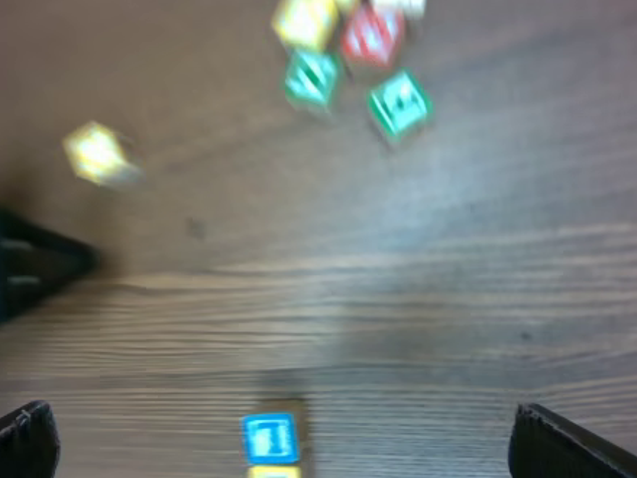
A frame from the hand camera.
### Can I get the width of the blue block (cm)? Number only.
3

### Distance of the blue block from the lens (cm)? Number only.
28

